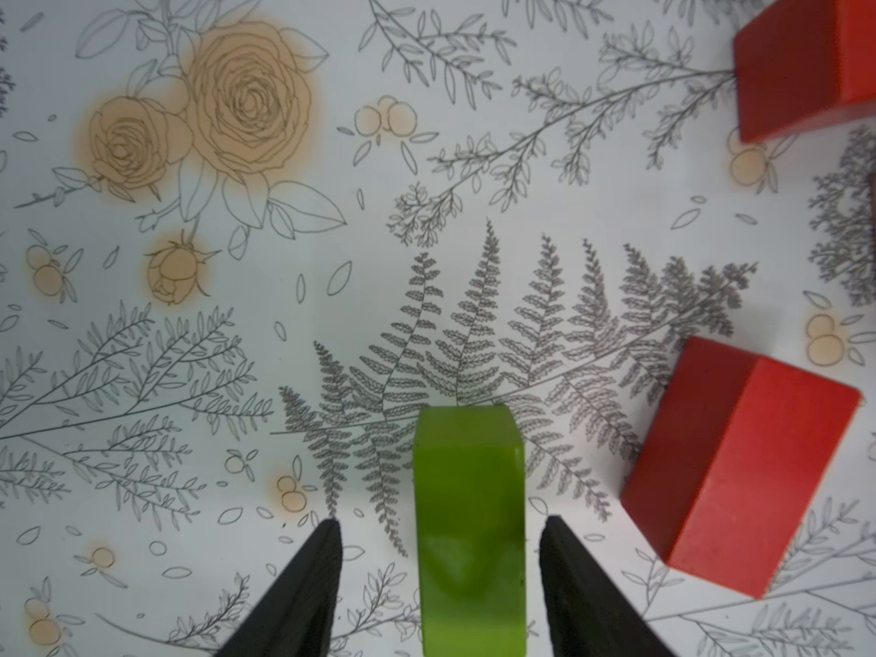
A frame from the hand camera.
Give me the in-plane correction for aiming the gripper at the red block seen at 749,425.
3.2 inches to the right and 0.9 inches up.

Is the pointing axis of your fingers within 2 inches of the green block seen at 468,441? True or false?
True.

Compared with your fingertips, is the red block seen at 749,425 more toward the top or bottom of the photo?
Top.

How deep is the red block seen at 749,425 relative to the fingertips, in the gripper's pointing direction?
0.4 inches.

